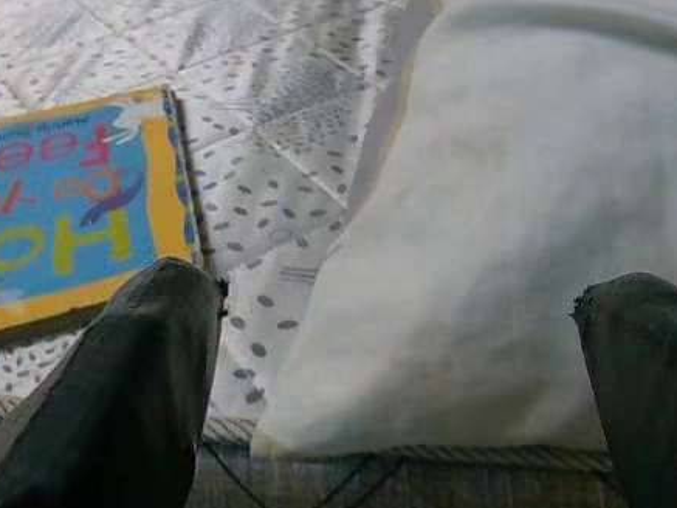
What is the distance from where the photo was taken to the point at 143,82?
1.492 feet

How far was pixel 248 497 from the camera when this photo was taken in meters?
0.240

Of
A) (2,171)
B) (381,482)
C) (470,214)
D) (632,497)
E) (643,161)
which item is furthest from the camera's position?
(2,171)

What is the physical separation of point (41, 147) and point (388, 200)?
26.4cm

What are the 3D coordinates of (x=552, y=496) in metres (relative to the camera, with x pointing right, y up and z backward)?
(0.074, -0.084, -0.213)

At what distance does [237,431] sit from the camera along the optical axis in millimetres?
237

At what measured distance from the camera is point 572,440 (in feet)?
0.626

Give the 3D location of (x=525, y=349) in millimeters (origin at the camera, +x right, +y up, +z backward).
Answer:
(54, -27, -178)

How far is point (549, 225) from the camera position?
17.3 cm

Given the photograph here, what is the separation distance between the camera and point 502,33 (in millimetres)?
206

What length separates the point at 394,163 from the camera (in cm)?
22.5

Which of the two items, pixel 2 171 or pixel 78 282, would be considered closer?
pixel 78 282

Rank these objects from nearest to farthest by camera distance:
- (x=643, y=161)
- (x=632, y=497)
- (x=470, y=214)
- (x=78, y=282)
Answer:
1. (x=632, y=497)
2. (x=643, y=161)
3. (x=470, y=214)
4. (x=78, y=282)

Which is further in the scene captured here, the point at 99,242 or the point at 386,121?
the point at 99,242

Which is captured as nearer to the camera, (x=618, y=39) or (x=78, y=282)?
(x=618, y=39)

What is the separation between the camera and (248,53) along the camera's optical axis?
1.561ft

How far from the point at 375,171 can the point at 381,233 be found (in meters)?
0.034

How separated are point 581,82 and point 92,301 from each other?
223 mm

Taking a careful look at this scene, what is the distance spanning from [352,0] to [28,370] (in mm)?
403

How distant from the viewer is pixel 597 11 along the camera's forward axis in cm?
18.4

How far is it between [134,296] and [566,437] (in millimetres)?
152

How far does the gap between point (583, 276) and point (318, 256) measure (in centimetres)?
16.0

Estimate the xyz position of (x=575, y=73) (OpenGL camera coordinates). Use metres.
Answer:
(0.069, 0.052, -0.182)
